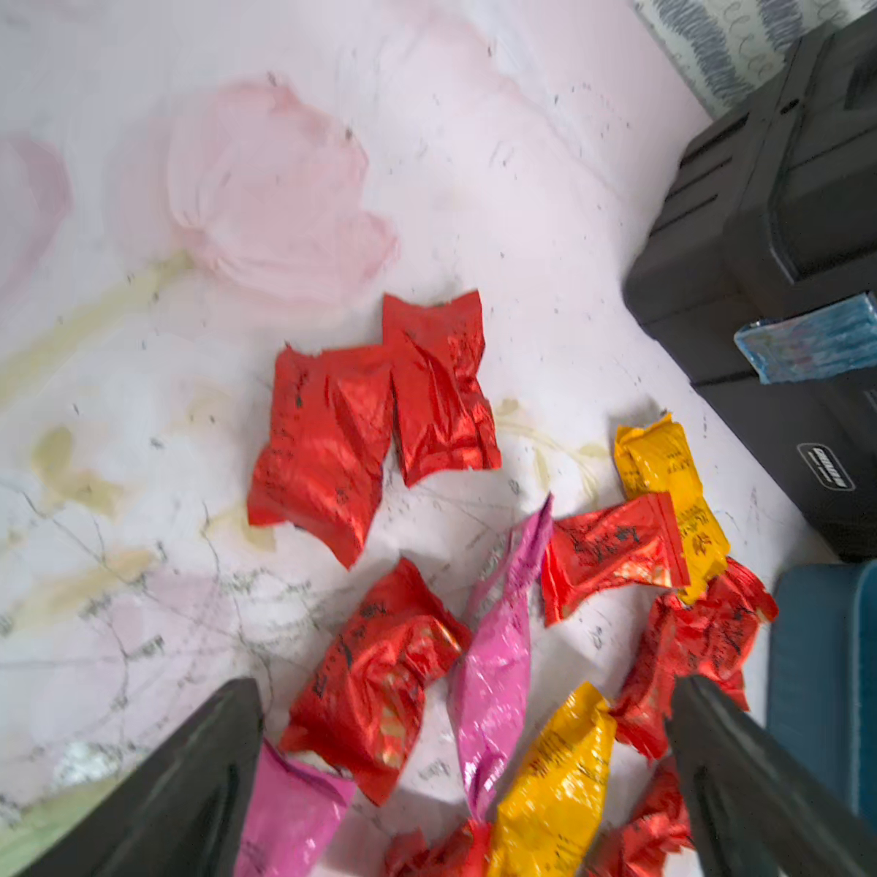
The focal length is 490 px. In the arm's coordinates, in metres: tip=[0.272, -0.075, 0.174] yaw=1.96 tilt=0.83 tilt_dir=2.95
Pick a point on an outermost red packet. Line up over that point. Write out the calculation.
Outermost red packet: pixel (355, 714)
Where the gripper would land: (290, 604)
Offset right in the image ≈ 0.020 m
Offset up in the image ≈ -0.038 m
Image right, in the arm's axes = (cos(yaw), sin(yaw)) = (cos(1.96), sin(1.96)) = (-0.379, 0.925)
Image up, in the arm's axes = (-sin(yaw), cos(yaw)) = (-0.925, -0.379)
Move = offset right × image right + offset up × image up = 0.020 × (-0.379, 0.925) + (-0.038) × (-0.925, -0.379) = (0.028, 0.033) m
New position = tip + move = (0.272, -0.075) + (0.028, 0.033) = (0.300, -0.042) m
Length of the move = √(0.028² + 0.033²) = 0.043 m
Already lined up (within 0.02 m)? 0.043 ≥ 0.02, so no
